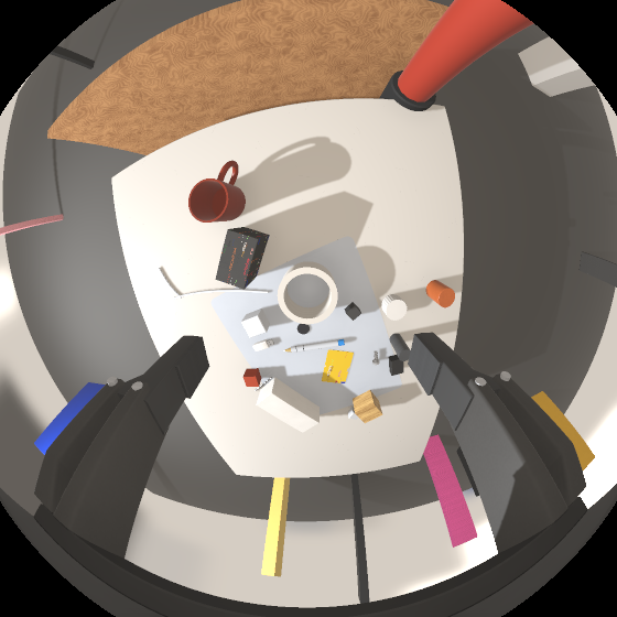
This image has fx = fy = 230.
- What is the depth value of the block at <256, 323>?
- ~39.4 centimetres
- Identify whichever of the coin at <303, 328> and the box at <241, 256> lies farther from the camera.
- the coin
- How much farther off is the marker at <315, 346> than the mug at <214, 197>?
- ~9.6 centimetres
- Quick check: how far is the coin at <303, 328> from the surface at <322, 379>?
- ~13.3 centimetres
